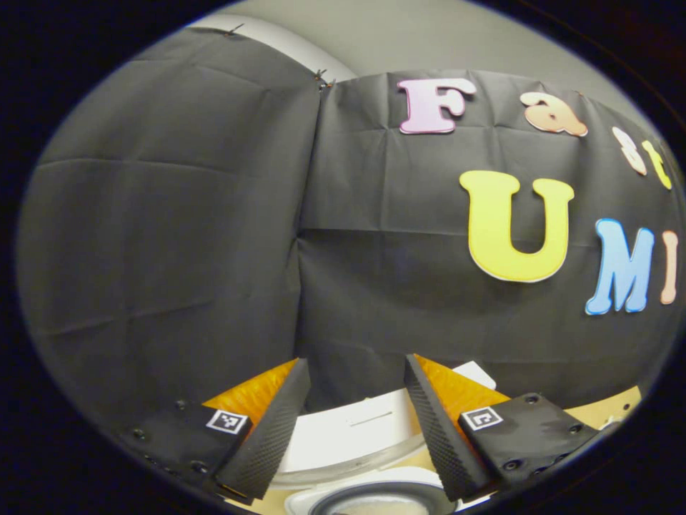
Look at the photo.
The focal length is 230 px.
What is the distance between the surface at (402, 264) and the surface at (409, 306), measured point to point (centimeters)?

Around 13.8 cm

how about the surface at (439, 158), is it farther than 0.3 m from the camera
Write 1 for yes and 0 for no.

1

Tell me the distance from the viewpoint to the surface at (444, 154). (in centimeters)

Around 58.2 cm

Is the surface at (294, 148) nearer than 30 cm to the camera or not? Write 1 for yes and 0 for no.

0

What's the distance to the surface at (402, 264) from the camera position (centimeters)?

Around 63.1 cm

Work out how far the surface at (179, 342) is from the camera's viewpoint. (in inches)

Around 18.1 in

